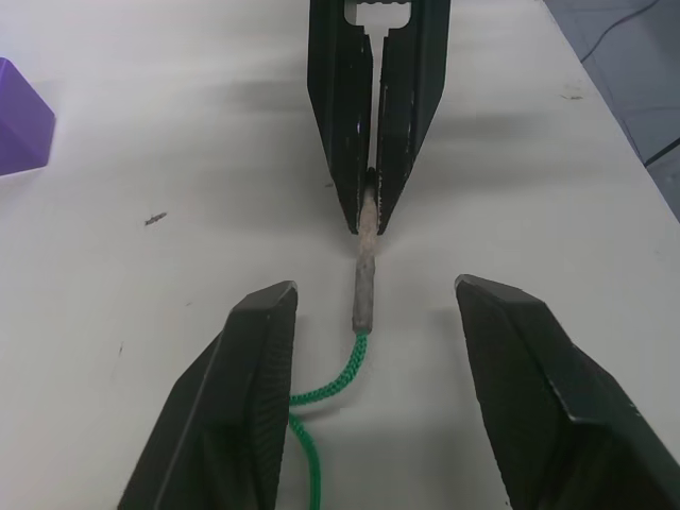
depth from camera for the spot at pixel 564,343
About 0.066 m.
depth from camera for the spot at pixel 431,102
About 0.104 m.
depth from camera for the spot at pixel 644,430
About 0.056 m.
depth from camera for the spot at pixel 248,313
About 0.073 m.
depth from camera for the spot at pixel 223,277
About 0.126 m.
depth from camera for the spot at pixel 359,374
About 0.107 m.
